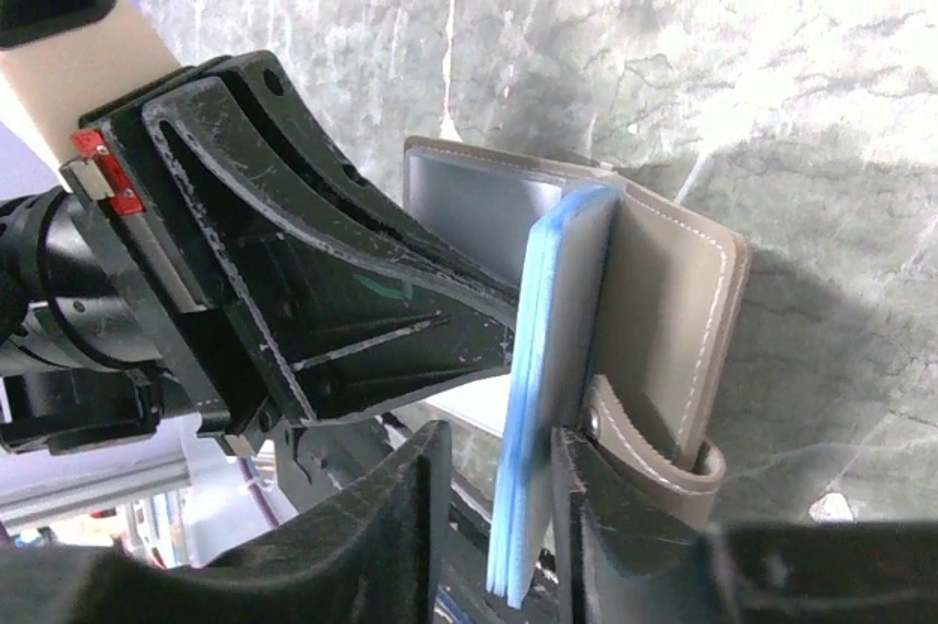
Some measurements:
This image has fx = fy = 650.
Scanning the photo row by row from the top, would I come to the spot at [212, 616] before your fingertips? No.
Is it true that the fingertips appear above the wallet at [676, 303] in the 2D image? No.
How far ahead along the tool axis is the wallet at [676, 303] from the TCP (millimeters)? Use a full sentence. Ignoring sideways offset, the wallet at [676, 303] is ahead of the fingertips along the approach axis by 13 mm.
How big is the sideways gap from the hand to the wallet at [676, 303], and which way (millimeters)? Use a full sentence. The left/right gap between the gripper fingers and the wallet at [676, 303] measures 37 mm to the right.
